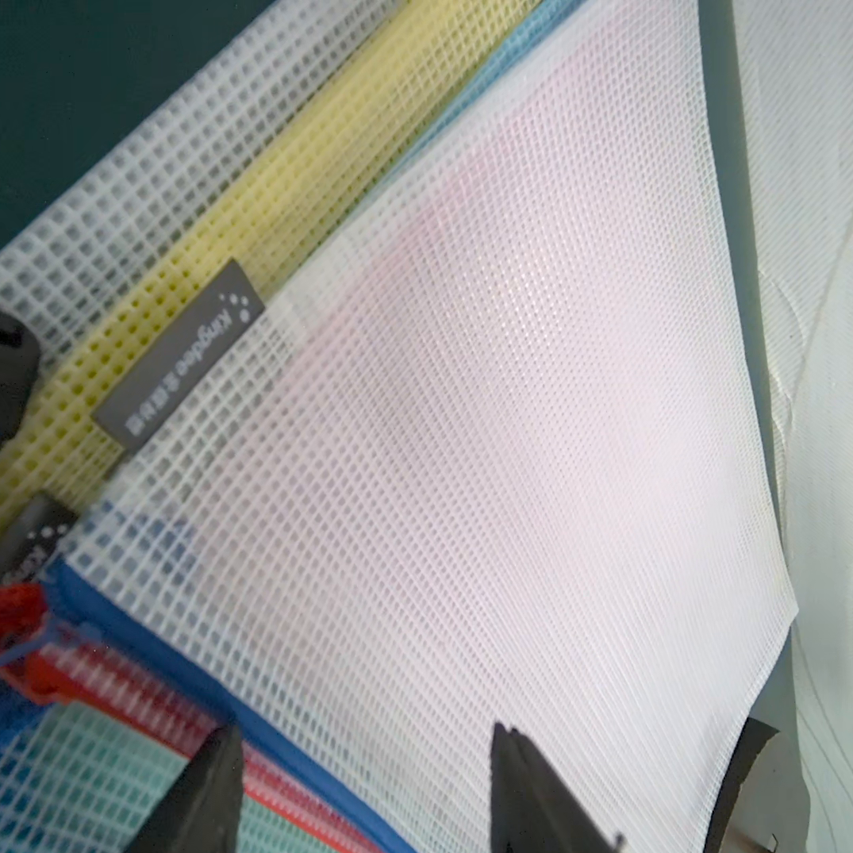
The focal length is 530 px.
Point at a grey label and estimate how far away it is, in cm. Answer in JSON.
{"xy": [224, 309], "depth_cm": 9.7}
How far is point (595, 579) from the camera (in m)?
0.18
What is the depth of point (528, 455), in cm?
15.1
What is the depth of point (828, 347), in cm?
26.0
